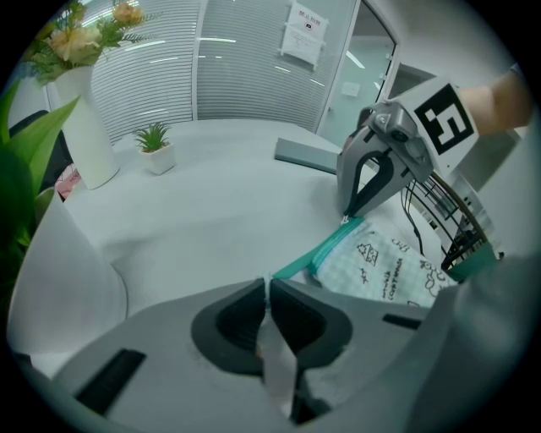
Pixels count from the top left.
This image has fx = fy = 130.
depth of point <220, 241>
Answer: ~12.7cm
Point <169, 199> or point <299, 142>: which one is farther away from the camera?
Answer: point <299, 142>
How far is point <302, 302> from where the picture was taken?
Answer: ~6.3cm
From where this photo was taken, how far away is point <191, 255>?
Answer: ~11.0cm
how about point <273, 118>, is it farther than 37cm from the camera
(yes/no)
Answer: yes
